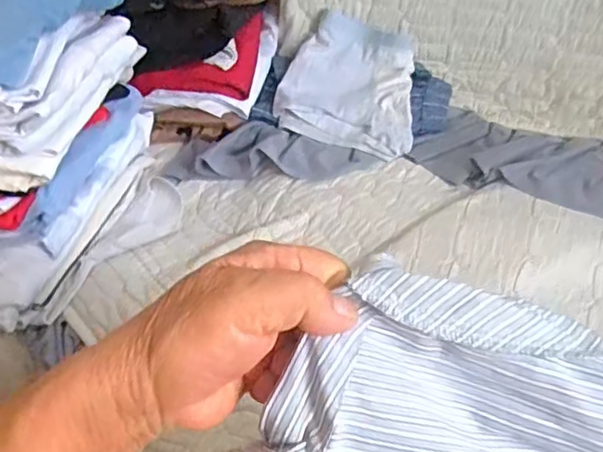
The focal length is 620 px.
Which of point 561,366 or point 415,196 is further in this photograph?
point 415,196

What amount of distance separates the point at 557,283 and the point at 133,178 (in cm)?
51.4

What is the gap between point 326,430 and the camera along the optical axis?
0.836 ft

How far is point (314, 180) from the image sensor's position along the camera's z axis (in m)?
0.751

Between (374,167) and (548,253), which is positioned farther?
(374,167)

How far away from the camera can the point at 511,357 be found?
10.19 inches

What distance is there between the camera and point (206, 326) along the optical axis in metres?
0.232

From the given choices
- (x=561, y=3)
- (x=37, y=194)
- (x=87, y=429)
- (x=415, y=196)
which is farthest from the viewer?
(x=561, y=3)

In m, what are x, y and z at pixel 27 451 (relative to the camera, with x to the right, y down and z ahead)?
(-0.100, 0.082, 0.233)

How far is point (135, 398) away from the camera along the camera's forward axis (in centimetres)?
23.9

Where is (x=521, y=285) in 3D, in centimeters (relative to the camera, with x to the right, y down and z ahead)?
(22.0, 6.0, 61.6)

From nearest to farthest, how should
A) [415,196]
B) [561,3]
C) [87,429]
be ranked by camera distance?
[87,429], [415,196], [561,3]

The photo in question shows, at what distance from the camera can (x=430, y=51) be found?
876mm

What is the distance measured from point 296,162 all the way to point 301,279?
0.537 meters

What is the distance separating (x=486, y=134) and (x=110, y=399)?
67.7 cm

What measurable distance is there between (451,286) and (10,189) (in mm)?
479

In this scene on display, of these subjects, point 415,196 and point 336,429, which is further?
point 415,196

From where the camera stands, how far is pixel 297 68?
862 millimetres

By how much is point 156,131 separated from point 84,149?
7.14 inches

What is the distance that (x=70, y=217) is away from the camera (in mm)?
670

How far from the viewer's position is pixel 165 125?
86.3cm

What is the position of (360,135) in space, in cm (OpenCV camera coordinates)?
(7.7, -11.8, 79.9)

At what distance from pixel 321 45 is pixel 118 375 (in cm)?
71.0
